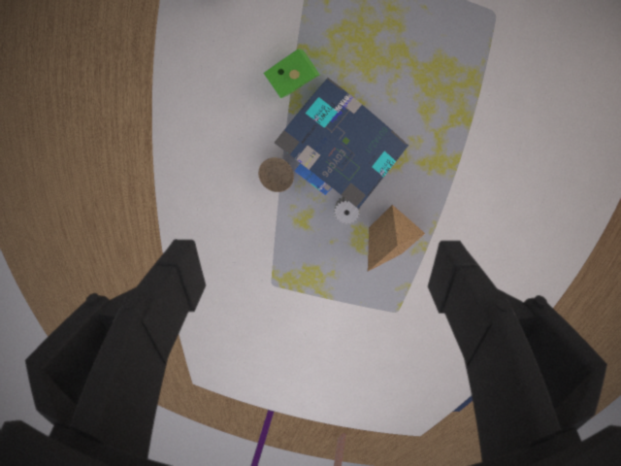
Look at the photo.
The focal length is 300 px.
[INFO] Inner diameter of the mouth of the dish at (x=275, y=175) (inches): 2.2
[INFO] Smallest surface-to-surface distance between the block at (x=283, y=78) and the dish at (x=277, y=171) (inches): 3.6
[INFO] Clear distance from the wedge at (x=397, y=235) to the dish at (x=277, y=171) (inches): 5.8
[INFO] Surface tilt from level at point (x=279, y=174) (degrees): 0
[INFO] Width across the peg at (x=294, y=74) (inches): 0.5
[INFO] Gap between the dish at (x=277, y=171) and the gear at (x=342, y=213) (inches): 3.0
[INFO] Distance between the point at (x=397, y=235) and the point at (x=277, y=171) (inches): 8.4
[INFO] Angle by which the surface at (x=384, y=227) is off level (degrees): 90
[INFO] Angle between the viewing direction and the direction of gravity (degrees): 33
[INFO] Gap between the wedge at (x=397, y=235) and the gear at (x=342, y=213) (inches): 1.2
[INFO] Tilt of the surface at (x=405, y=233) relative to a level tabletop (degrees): 90
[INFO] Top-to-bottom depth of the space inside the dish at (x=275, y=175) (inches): 0.6
